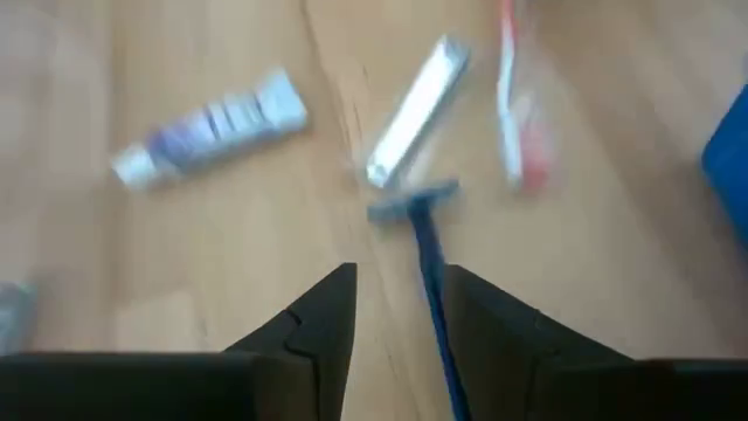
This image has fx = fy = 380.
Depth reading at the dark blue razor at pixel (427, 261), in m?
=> 0.158 m.
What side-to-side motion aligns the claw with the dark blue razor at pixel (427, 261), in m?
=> 0.013 m right.
